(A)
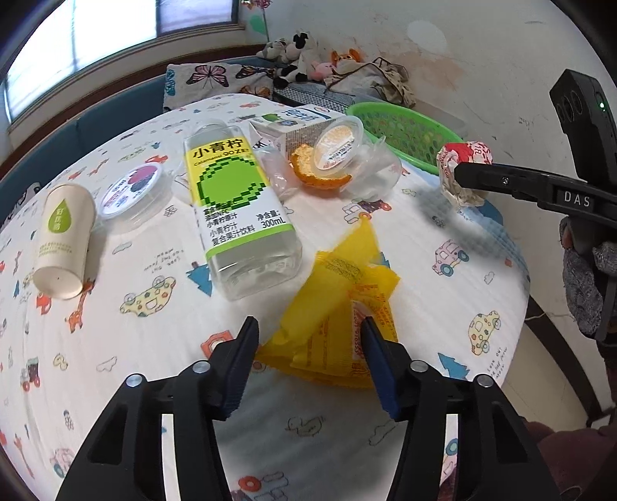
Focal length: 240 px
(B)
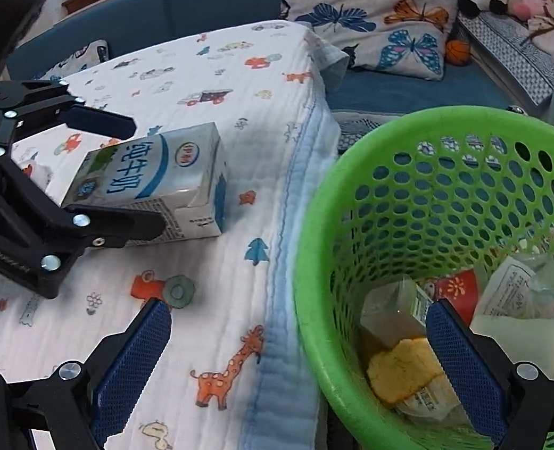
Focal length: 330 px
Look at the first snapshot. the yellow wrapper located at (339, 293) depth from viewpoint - 0.120 metres
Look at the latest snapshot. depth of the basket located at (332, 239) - 0.191 metres
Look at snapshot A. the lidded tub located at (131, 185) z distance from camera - 0.185 metres
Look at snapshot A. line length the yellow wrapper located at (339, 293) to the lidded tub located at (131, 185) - 0.229 metres
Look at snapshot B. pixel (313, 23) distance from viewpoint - 0.900 metres
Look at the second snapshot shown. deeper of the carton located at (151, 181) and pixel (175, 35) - pixel (175, 35)
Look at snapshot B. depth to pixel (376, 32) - 0.837 metres
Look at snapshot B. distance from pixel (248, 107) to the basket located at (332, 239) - 0.161 metres
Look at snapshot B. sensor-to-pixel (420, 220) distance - 0.300 metres
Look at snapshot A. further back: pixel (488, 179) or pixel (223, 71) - pixel (223, 71)
